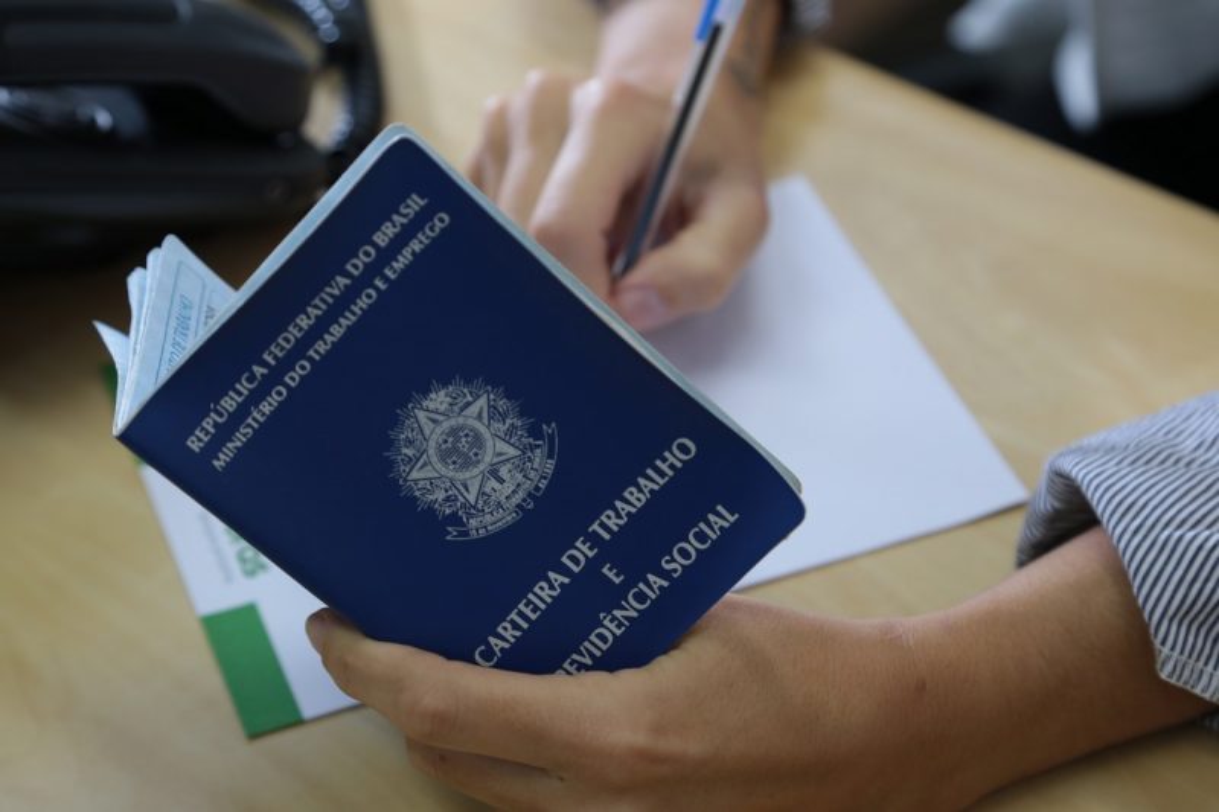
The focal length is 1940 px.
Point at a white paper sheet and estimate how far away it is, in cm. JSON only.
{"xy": [840, 395], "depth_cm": 52.5}
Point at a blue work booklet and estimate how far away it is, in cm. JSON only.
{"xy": [447, 431], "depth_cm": 37.8}
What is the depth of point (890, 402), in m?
0.524
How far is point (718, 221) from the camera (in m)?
0.543
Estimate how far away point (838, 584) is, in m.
0.481
